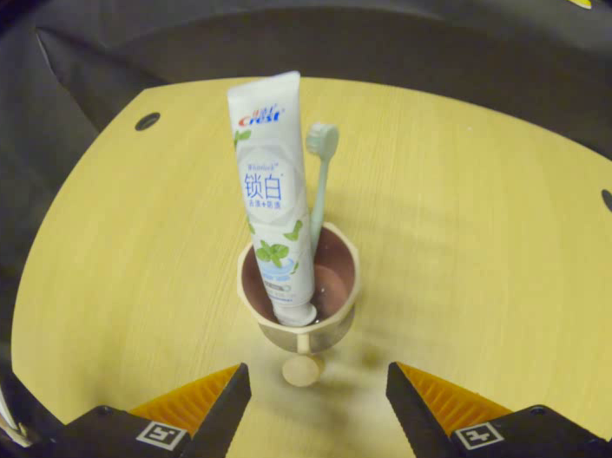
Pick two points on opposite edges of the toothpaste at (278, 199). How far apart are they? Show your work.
Physical size ~ 3.1 cm
Edge pixels: (244, 202), (306, 198)
Apparent size = sqrt((306 - 244)**2 + (202 - 198)**2) = 62 px
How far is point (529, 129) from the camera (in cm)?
33.5
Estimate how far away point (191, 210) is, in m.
0.29
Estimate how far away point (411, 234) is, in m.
0.27
